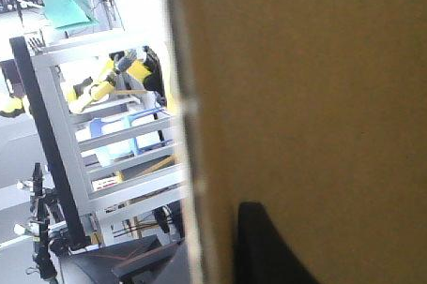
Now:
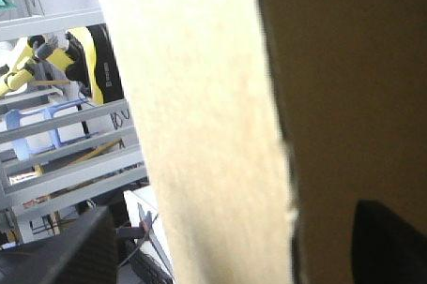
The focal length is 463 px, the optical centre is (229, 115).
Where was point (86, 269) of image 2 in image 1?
on the gripper
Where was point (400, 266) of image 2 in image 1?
on the gripper
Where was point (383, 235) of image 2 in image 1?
on the gripper
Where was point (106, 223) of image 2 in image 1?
on the gripper
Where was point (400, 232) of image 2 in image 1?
on the gripper
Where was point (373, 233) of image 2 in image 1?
on the gripper
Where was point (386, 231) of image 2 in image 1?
on the gripper
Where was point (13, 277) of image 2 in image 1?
on the gripper
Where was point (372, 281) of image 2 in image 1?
on the gripper
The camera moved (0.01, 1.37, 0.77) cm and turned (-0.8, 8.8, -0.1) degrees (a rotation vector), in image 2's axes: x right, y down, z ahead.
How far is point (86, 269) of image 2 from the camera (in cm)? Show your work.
In image 1: it moves with the camera, so can't triangulate
Estimated depth ~ 9.8 cm
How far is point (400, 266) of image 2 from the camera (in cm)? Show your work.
In image 1: it moves with the camera, so can't triangulate
Estimated depth ~ 9.1 cm
